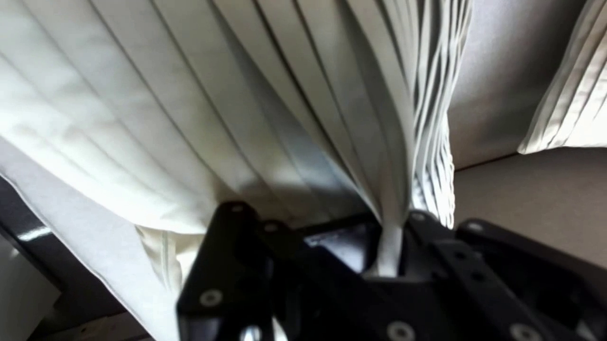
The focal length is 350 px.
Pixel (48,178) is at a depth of 0.451 metres.
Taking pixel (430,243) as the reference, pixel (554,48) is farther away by 0.320 metres.
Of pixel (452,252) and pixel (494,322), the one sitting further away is pixel (452,252).
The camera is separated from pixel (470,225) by 0.122 metres.
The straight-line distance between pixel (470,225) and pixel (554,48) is 0.427 metres.
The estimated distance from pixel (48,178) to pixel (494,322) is 0.532 metres.
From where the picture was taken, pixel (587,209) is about 0.406 metres away.
